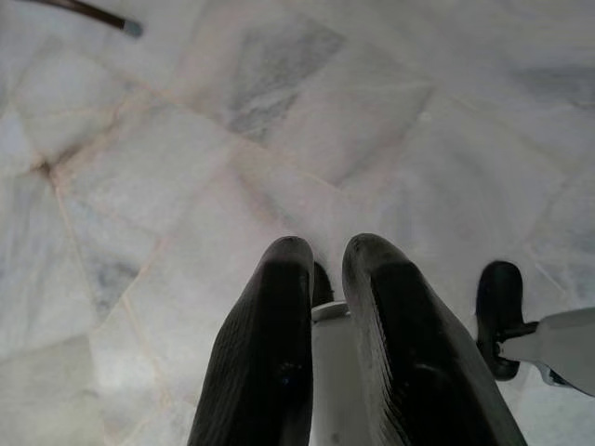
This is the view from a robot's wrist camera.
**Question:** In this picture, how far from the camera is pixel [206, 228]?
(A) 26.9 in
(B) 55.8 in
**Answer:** A

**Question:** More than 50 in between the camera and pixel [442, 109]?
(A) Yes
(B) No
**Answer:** B

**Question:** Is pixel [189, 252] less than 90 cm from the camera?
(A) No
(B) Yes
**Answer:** B

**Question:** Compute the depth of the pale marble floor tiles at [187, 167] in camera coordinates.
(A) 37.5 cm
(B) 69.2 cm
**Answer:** B

